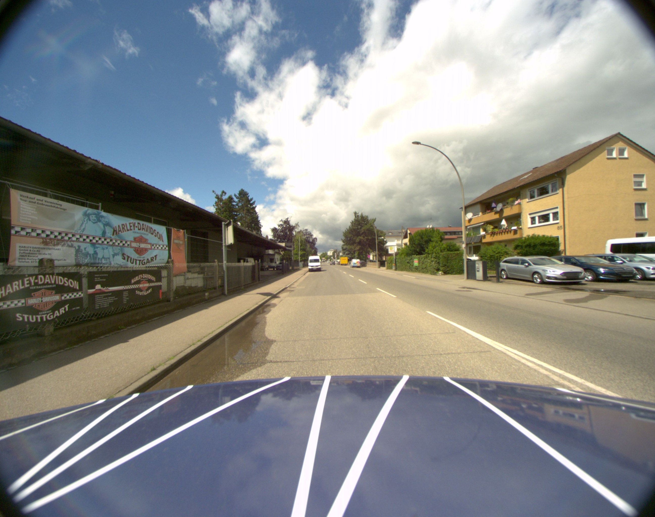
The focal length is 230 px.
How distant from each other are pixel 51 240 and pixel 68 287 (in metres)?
1.58

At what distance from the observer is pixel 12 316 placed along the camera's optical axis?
3.30 m

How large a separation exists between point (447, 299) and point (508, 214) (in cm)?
2481

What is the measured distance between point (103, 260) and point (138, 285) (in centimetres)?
129

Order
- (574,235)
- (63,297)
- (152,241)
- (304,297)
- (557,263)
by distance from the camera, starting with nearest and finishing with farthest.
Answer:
(63,297) < (152,241) < (304,297) < (557,263) < (574,235)

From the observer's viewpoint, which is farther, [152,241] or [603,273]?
[603,273]

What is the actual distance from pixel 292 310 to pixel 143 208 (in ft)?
35.6

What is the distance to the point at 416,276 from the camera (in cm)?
2114

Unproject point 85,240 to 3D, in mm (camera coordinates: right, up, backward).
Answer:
(-5733, 491, -5429)

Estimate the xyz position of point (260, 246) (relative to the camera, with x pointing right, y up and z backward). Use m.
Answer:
(-11.39, 2.46, -38.40)

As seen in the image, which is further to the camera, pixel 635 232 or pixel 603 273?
pixel 635 232

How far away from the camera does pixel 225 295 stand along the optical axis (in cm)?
1014

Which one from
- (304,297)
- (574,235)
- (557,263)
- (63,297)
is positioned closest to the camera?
(63,297)

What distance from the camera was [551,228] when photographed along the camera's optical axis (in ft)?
73.1

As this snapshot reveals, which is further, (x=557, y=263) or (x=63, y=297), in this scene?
(x=557, y=263)

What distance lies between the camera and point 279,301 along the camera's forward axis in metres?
10.4

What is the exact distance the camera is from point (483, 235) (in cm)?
3091

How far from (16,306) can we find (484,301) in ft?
39.2

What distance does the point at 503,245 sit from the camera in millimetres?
25822

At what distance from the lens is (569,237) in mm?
20700

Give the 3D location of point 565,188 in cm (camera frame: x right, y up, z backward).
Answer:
(2142, 656, -2078)

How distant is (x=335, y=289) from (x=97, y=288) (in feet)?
34.4

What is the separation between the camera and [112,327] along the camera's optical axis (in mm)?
4869
